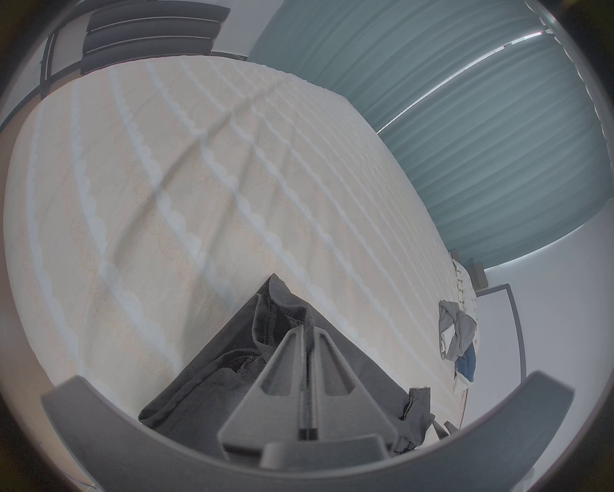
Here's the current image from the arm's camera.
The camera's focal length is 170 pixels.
From the camera, how far is pixel 200,366 in mm?
Answer: It's roughly 100 mm from the lens.
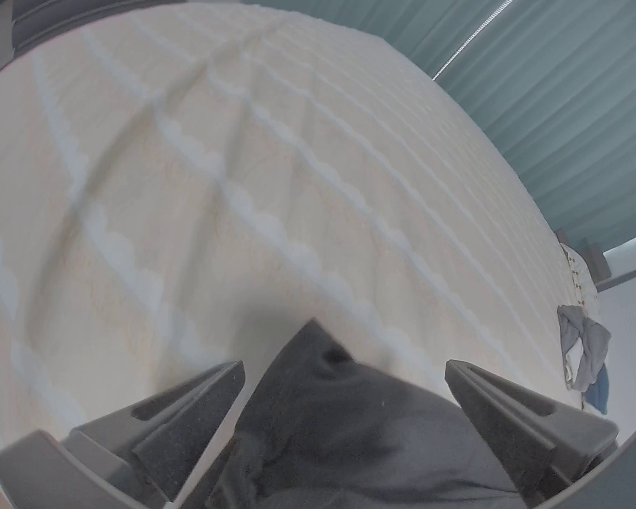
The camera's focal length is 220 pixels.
From the camera, how far is pixel 511,320 in mm?
Answer: It's roughly 220 mm from the lens.
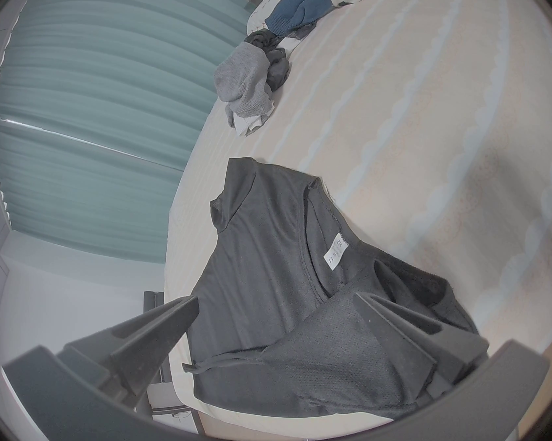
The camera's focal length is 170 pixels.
From the camera, how far is pixel 357,197 in mm?
Answer: It's roughly 154 mm from the lens.
